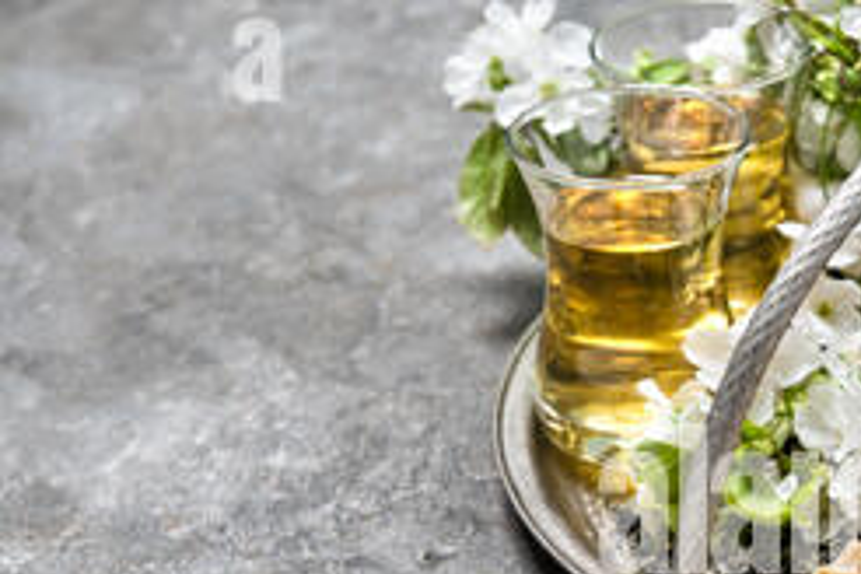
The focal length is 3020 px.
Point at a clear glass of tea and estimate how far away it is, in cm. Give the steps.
Position in the image: (624, 250)
Edges: (596, 463), (645, 89)
Apparent size = sqrt((645 - 596)^2 + (463 - 89)^2) = 377 px
Real size ≈ 9.5 cm
Distance from the camera = focal length * real size / apparent size = 3020 * 9.5 / 377 = 76.1 cm
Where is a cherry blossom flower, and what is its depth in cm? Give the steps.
Position in the image: (778, 372)
Edges: (684, 355), (820, 365)
Apparent size = sqrt((820 - 684)^2 + (365 - 355)^2) = 136 px
Real size ≈ 3.3 cm
Distance from the camera = focal length * real size / apparent size = 3020 * 3.3 / 136 = 73.3 cm
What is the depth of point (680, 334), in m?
0.76
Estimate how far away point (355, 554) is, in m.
0.77
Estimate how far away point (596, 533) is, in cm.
74.8
